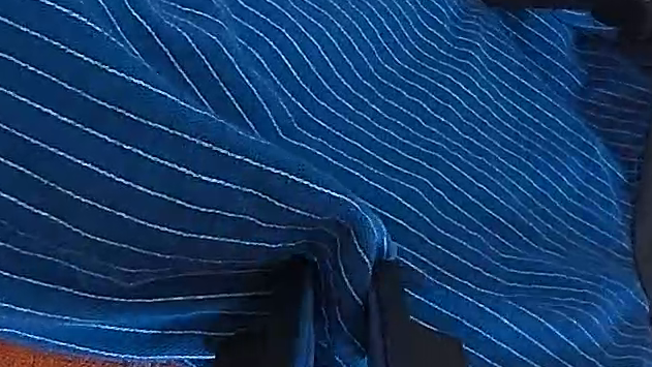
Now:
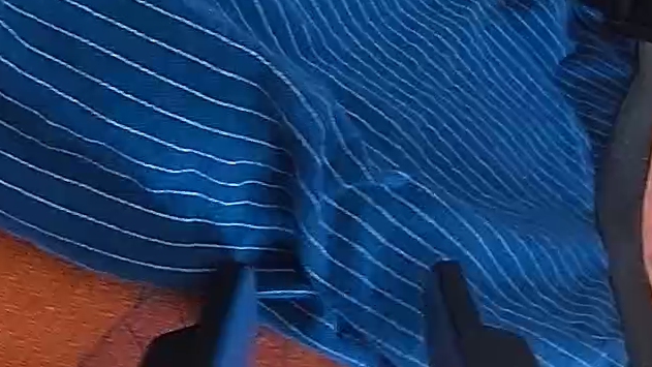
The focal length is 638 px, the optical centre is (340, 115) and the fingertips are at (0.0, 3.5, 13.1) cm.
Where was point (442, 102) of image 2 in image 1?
[449, 156]
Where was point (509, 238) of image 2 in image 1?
[537, 294]
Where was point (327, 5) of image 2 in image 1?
[309, 72]
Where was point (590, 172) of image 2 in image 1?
[623, 204]
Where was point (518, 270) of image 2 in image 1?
[548, 328]
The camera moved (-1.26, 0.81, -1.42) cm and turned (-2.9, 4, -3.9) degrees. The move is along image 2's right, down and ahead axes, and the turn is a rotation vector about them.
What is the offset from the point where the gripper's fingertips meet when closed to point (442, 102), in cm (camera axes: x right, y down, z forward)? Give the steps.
Same point in image 1: (449, 156)
Lens distortion: small
With the camera's turn undone = (449, 156) rotated by (2.9, -4, 3.9) degrees = (402, 129)
Parallax in x = 402 - 442 = -40 px
Pixels from centre = 402 - 340 = 62 px
Depth = (focal length × move right - pixels from centre × move ahead) / parallax = (638 × (-1.26) - 62 × (-1.42)) / (-40) = (-803.88 - (-88.04)) / (-40) = -715.84 / (-40) = 17.9 cm
Right of the camera = (x - centre x) × depth / focal length = (442 - 340) × 17.9 / 638 = 2.9 cm
Down from the camera = (y - centre y) × depth / focal length = (102 - 115) × 17.9 / 638 = -0.4 cm
From the fingertips = (right, down, depth) - fingertips = (2.9, -0.4, 17.9) - (0.0, 3.5, 13.1) = (2.9, -3.9, 4.8) cm
Between the fingers? no
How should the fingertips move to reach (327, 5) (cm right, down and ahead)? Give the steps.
Same point in image 1: (309, 72)
Lens distortion: small
With the camera's turn undone = (309, 72) rotated by (2.9, -4, 3.9) degrees = (268, 36)
Parallax in x = 268 - 327 = -59 px
Pixels from centre = 268 - 340 = -72 px
Depth = (focal length × move right - pixels from centre × move ahead) / parallax = (638 × (-1.26) - (-72) × (-1.42)) / (-59) = (-803.88 - 102.24) / (-59) = -906.12 / (-59) = 15.4 cm
Right of the camera = (x - centre x) × depth / focal length = (327 - 340) × 15.4 / 638 = -0.3 cm
Down from the camera = (y - centre y) × depth / focal length = (5 - 115) × 15.4 / 638 = -2.7 cm
From the fingertips = (right, down, depth) - fingertips = (-0.3, -2.7, 15.4) - (0.0, 3.5, 13.1) = (-0.3, -6.2, 2.3) cm
Between the fingers? no
